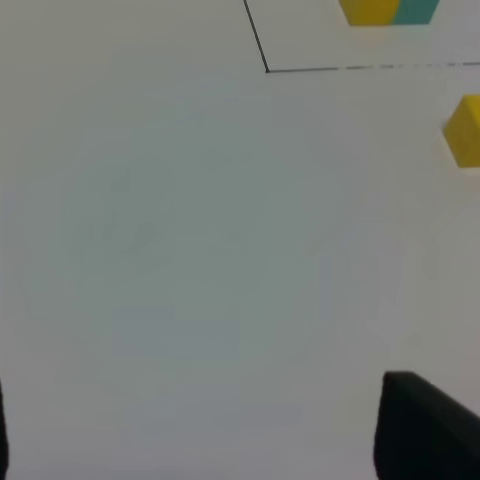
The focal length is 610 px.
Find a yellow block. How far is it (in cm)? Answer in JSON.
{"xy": [473, 130], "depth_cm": 43.8}
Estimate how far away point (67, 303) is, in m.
0.373
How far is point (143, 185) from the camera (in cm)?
42.7
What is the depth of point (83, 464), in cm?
32.0
